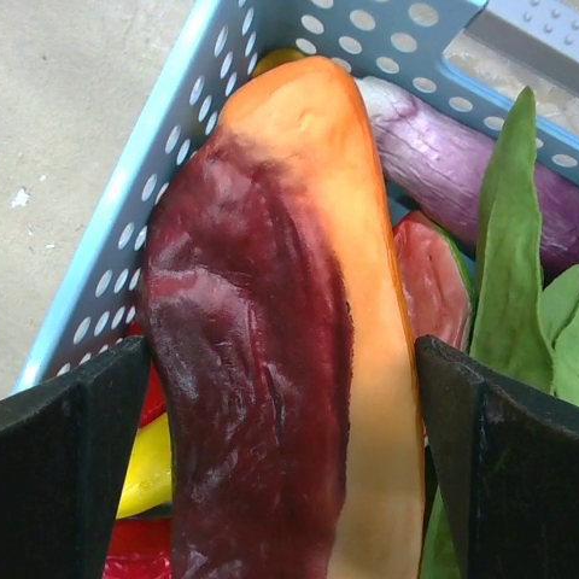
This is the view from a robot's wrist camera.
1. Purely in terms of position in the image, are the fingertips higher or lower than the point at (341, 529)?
higher
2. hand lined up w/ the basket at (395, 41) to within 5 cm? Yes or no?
no
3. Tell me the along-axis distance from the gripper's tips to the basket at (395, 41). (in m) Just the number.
0.073
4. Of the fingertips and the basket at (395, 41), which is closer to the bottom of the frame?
the fingertips
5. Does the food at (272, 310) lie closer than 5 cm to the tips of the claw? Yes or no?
yes
